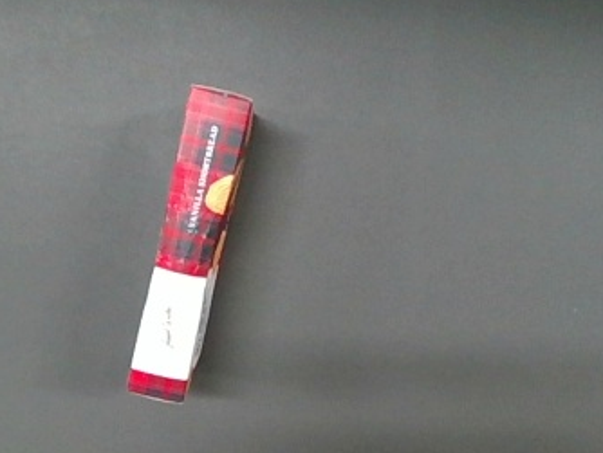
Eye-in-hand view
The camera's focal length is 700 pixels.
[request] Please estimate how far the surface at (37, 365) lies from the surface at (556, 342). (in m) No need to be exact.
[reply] 0.42
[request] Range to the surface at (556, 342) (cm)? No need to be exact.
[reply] 57
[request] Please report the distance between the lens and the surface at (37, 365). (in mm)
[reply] 537
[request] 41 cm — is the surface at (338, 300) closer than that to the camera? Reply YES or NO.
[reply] NO
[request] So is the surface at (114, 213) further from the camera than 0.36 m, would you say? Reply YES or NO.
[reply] YES
